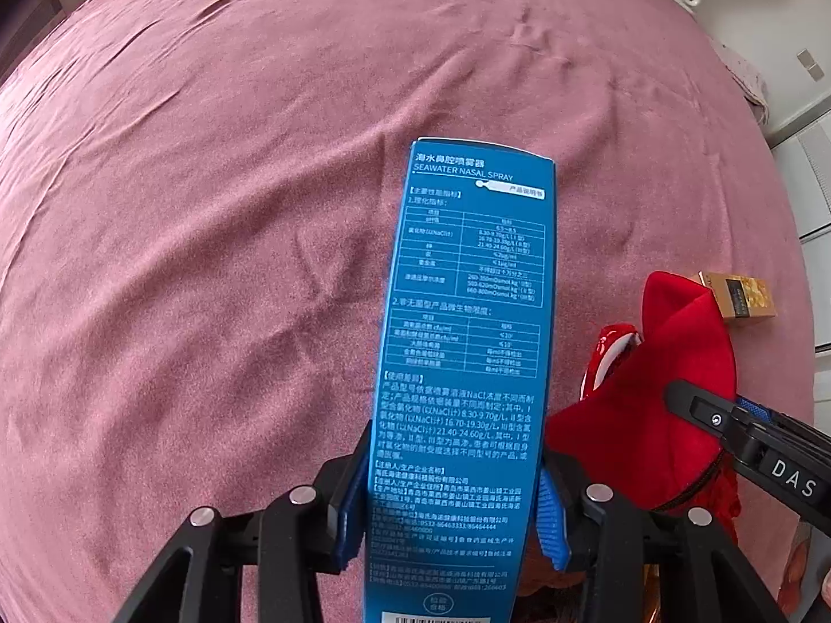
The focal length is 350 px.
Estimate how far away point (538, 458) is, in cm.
8.9
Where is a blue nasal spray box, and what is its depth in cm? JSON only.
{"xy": [469, 298], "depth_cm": 9.1}
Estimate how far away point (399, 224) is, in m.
0.091
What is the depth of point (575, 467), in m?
0.089
